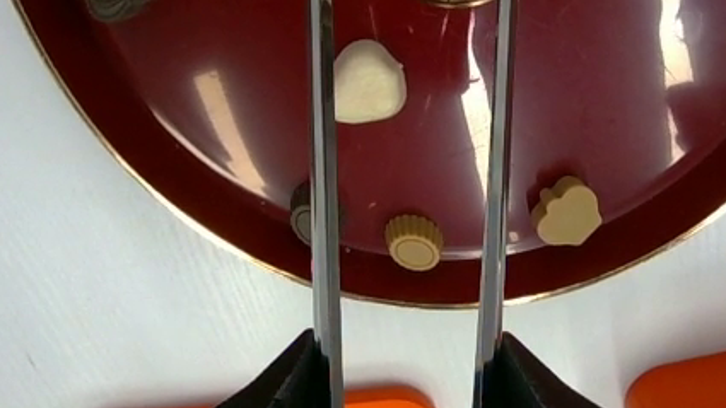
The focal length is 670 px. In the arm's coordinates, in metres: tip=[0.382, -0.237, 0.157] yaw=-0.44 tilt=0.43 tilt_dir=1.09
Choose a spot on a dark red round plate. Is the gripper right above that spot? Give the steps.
Dark red round plate: pixel (684, 46)
Going straight down, the gripper lands at: (403, 160)
Error right in the image ≈ 0.107 m
Error up in the image ≈ 0.046 m
Image right, in the arm's axes = (cos(yaw), sin(yaw)) = (cos(-0.44), sin(-0.44)) = (0.905, -0.426)
Image up, in the arm's axes = (-sin(yaw), cos(yaw)) = (0.426, 0.905)
Move = error right × image right + error up × image up = 0.107 × (0.905, -0.426) + 0.046 × (0.426, 0.905) = (0.116, -0.004) m
New position = tip + move = (0.382, -0.237) + (0.116, -0.004) = (0.498, -0.241) m
Length of the move = √(0.116² + (-0.004)²) = 0.116 m
Lined up (within 0.02 m)? 0.116 ≥ 0.02, so no
